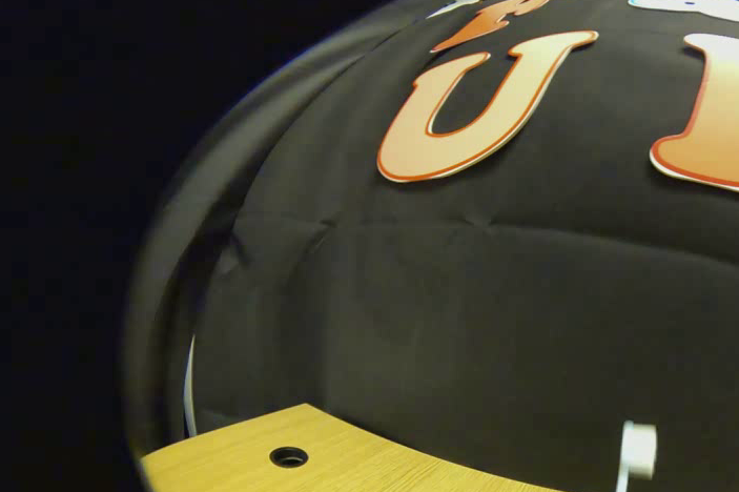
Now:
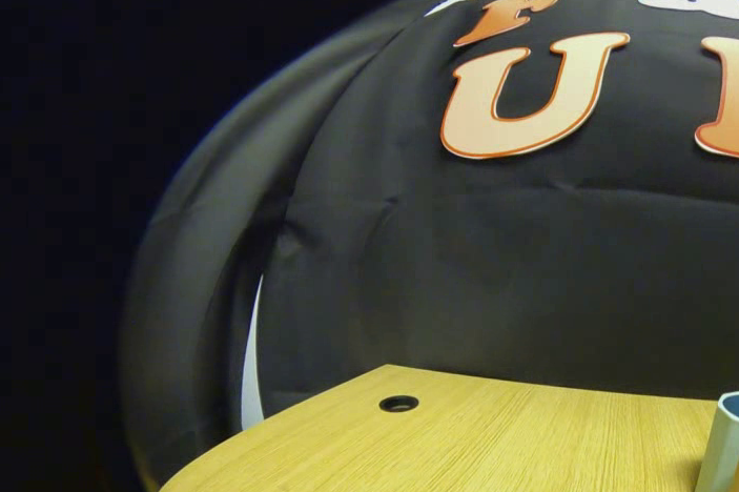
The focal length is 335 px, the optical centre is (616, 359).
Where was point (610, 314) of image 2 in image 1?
[521, 391]
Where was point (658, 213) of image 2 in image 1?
[591, 262]
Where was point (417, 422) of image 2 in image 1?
[294, 484]
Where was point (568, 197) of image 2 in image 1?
[483, 234]
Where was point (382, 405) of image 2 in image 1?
[273, 454]
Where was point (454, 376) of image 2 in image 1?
[361, 433]
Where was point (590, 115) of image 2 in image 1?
[522, 126]
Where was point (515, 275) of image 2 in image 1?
[420, 329]
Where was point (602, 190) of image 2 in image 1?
[524, 227]
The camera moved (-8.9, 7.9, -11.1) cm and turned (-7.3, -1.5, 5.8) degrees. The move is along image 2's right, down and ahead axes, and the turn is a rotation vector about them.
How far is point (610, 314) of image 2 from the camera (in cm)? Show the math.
In image 1: (521, 391)
Lens distortion: small
With the camera's turn undone = (521, 391) rotated by (7.3, 1.5, -5.8) degrees = (532, 357)
Disparity in x = 532 - 610 = -78 px
Pixels from centre = 532 - 616 = -84 px
Depth = (focal length * move right - pixels from centre * move ahead) / disparity = (335 * (-8.9) - (-84) * (-11.1)) / (-78) = (-2981.5 - 932.4) / (-78) = -3913.9 / (-78) = 50.2 cm
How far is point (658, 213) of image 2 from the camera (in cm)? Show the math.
In image 1: (591, 262)
Lens distortion: too large to triangulate
Estimated depth ≈ 42.4 cm
